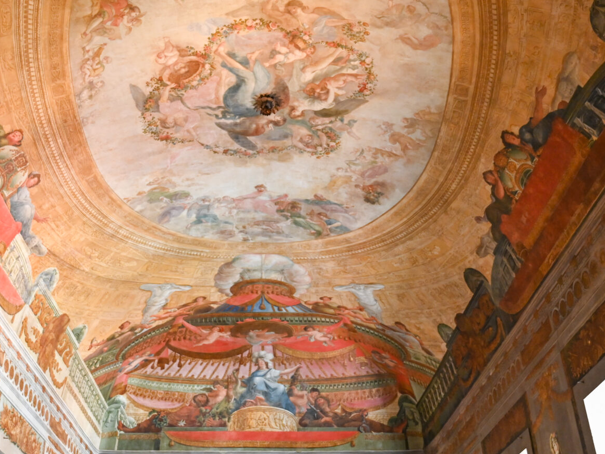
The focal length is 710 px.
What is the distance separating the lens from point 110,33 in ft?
26.8

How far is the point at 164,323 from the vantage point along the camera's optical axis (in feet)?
47.6

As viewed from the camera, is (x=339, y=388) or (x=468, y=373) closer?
(x=468, y=373)

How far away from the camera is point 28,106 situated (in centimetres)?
836

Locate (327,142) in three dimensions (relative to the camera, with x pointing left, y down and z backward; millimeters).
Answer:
(-356, -1203, -10186)

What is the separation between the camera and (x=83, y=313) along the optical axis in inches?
495

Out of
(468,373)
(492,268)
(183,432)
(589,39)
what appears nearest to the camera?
(589,39)

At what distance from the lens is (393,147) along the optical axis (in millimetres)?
10087

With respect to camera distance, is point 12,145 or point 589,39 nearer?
point 589,39

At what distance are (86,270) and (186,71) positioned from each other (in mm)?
4396

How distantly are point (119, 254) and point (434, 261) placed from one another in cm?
526

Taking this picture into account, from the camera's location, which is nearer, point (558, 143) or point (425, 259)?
point (558, 143)

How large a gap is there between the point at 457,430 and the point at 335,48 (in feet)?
26.5

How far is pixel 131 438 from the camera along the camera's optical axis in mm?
15620

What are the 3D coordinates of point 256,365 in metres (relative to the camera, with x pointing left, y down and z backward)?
(1.05, 3.12, -16.06)

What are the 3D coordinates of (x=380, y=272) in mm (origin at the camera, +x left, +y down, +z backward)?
(-1393, 821, -12841)

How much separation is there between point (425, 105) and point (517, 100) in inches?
49.6

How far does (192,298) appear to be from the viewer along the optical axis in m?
13.7

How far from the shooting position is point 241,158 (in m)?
10.4

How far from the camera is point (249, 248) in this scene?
1248 centimetres

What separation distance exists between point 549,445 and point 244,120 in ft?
19.0

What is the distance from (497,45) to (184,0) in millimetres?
3579

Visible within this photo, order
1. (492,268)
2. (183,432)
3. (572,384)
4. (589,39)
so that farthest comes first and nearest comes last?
(183,432), (492,268), (572,384), (589,39)
